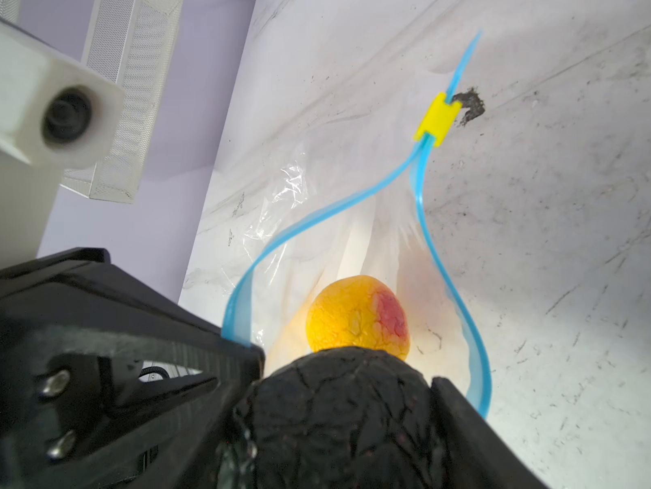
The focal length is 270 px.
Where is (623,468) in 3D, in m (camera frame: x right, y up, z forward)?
(0.139, -0.098, 0.126)

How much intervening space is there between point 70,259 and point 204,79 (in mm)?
577

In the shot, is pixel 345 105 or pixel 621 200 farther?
pixel 345 105

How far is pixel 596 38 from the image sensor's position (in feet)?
0.501

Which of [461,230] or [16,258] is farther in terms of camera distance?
[461,230]

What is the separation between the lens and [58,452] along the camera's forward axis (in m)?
0.093

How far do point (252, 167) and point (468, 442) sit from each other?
450mm

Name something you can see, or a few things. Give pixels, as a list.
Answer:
- yellow slider (437,120)

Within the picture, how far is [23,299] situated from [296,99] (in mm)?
368

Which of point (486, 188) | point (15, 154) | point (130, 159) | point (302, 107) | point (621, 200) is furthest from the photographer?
point (130, 159)

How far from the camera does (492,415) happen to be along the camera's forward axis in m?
0.166

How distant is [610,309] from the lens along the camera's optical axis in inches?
5.33

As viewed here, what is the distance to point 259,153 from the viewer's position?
0.445 m

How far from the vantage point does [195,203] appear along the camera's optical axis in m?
0.643

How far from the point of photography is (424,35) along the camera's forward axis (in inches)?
9.51

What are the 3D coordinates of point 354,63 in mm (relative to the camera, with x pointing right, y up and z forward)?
(34, 194, 307)

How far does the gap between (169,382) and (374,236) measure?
18.2 cm

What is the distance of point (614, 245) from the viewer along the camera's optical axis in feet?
0.449
